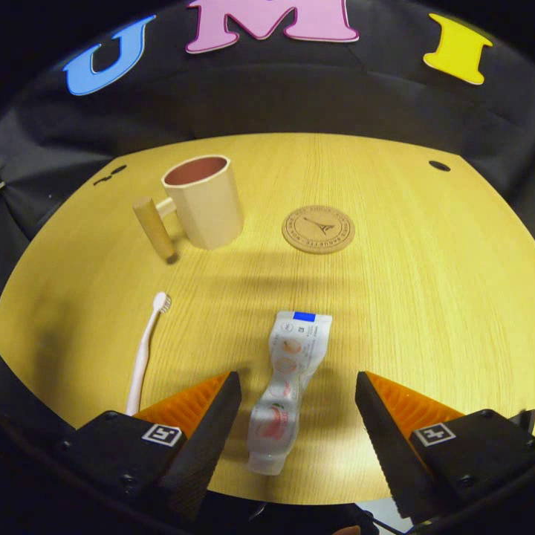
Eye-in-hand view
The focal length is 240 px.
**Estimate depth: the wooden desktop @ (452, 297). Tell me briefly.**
About 22.1 cm from the camera.

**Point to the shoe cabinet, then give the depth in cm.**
I don't see the shoe cabinet anywhere in the frame.

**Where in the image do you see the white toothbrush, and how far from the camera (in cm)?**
(144, 357), 18.1 cm

